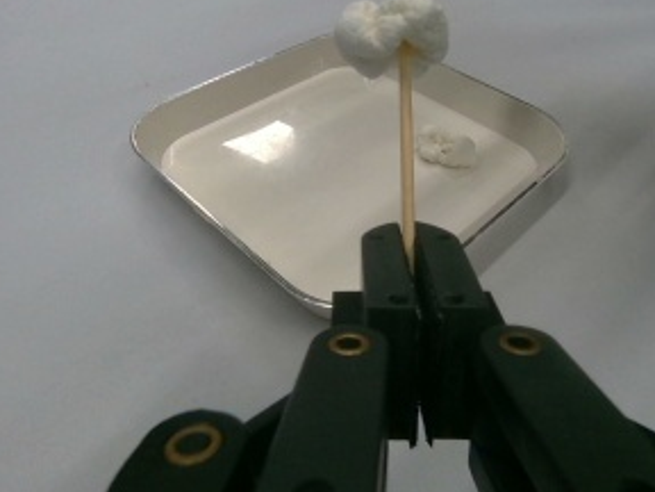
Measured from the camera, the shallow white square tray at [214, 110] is 10 inches away.
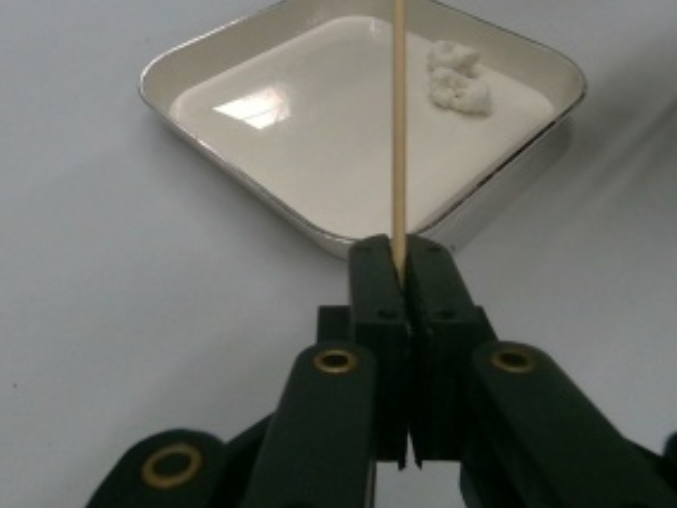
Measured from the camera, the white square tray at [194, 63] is 9 inches away.
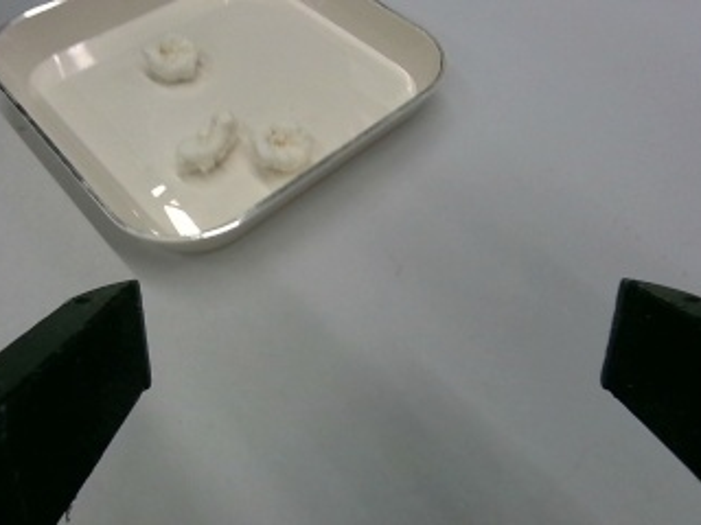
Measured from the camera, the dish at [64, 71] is 8 inches away.
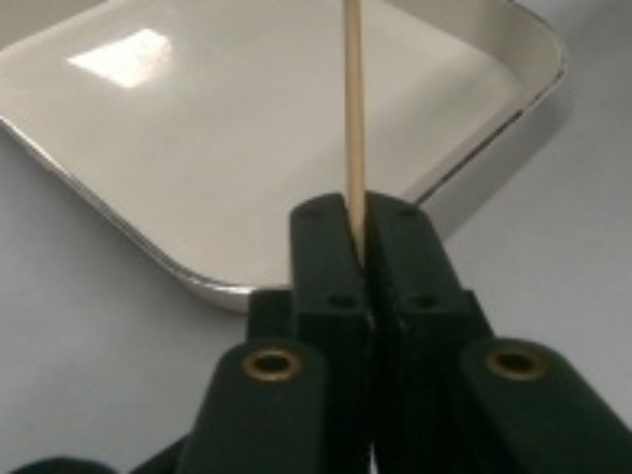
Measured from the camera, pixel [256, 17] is 10 inches away.
